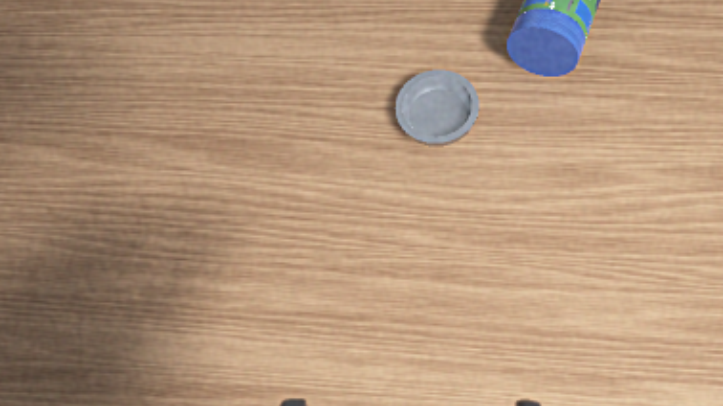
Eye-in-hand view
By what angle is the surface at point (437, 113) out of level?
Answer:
0 degrees
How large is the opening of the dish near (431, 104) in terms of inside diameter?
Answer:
0.047 meters
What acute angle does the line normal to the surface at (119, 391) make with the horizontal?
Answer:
90 degrees
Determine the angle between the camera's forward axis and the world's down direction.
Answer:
24 degrees
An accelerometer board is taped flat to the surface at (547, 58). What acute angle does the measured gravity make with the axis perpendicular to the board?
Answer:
90 degrees
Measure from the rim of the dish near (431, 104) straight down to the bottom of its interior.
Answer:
0.011 meters
